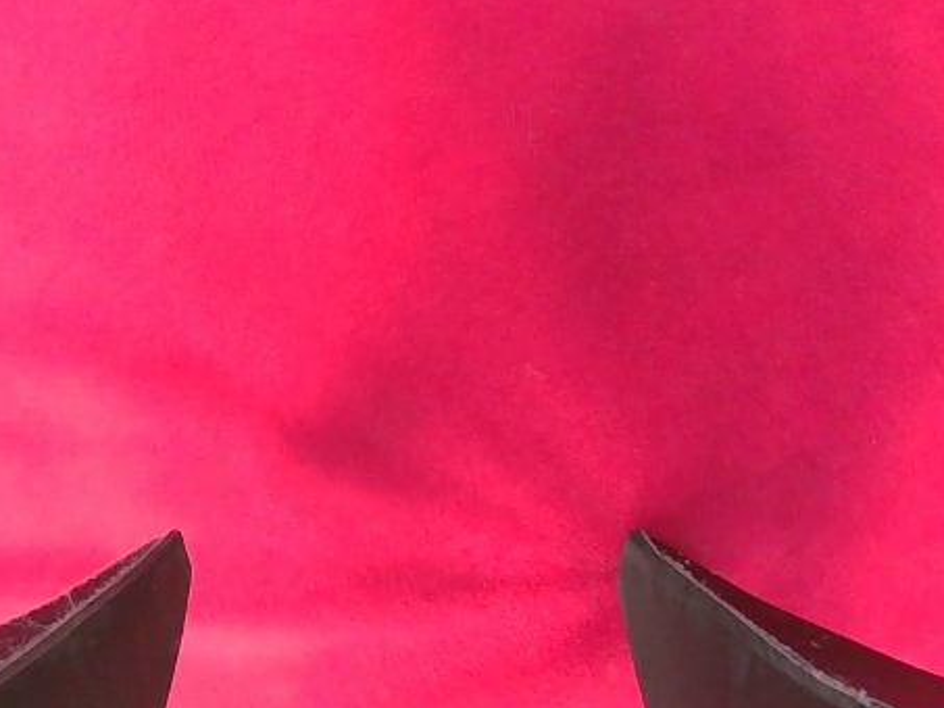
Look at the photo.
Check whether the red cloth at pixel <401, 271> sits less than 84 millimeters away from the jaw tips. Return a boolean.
true
